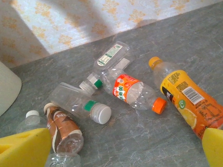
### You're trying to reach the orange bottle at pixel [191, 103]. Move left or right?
Right, no doubt.

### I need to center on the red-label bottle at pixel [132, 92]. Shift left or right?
That's right.

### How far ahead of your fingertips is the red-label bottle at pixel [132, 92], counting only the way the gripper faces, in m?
Estimated 0.198 m.

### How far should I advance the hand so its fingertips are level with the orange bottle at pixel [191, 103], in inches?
Estimated 5.3 in.

